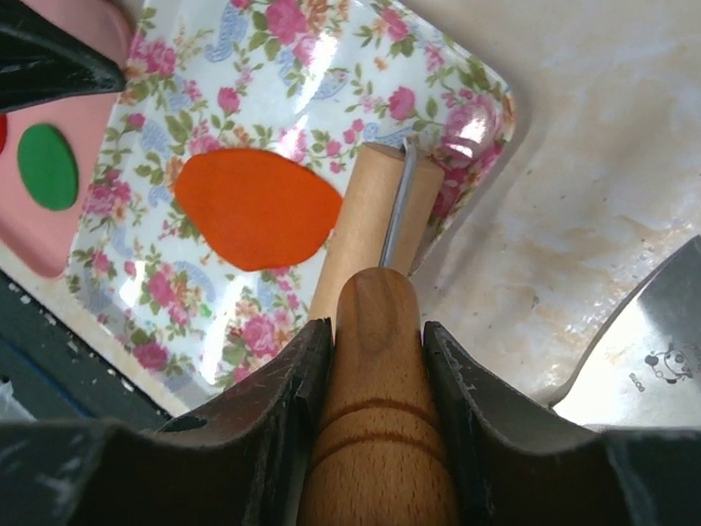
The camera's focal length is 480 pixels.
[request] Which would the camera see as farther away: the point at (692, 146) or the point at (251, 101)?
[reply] The point at (251, 101)
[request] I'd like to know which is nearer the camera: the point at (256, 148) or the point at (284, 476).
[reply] The point at (284, 476)
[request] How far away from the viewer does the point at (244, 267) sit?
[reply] 308 mm
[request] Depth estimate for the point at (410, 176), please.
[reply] 194 mm
